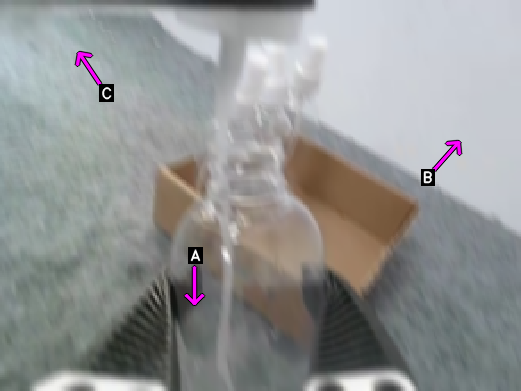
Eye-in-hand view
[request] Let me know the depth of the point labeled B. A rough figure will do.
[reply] 469 mm
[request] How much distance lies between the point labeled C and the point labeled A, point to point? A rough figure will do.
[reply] 580 mm
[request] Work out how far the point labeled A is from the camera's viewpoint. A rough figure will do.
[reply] 114 mm
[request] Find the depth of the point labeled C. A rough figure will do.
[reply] 565 mm
